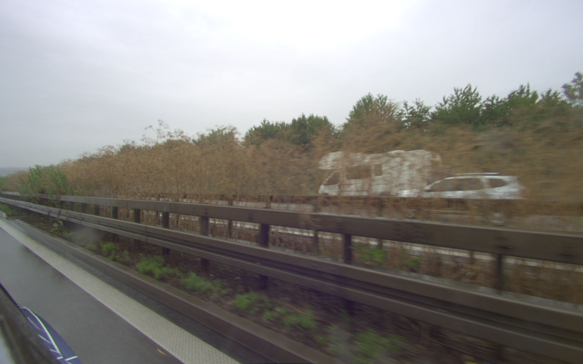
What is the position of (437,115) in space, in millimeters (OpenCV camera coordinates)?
(15626, -6632, 31567)

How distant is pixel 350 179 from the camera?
4.11 metres

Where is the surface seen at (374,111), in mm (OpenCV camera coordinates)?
(979, -752, 3386)

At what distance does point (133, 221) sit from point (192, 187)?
4831 mm

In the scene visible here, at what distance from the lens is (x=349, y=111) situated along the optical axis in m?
3.70

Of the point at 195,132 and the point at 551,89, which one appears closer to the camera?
the point at 551,89

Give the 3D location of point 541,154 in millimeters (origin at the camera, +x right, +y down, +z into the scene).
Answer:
(2172, -217, 2584)

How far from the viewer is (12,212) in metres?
16.3

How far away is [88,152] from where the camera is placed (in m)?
10.8

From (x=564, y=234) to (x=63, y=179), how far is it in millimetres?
13248

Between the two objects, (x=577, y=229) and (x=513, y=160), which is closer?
(x=577, y=229)

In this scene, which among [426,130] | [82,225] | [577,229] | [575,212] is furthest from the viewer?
[426,130]

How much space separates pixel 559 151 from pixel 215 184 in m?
5.37

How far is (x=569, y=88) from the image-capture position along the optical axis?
3148 mm

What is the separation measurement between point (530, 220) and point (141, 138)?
844cm

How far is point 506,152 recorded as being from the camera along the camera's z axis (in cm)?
284

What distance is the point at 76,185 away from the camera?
1166 centimetres

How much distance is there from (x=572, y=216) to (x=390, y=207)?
5.18ft

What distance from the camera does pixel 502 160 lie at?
122 inches

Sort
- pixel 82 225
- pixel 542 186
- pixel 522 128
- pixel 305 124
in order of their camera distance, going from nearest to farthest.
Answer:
1. pixel 542 186
2. pixel 522 128
3. pixel 82 225
4. pixel 305 124

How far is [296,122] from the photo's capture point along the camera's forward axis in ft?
139

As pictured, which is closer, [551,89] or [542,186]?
[542,186]

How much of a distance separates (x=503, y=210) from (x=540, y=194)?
0.29 metres
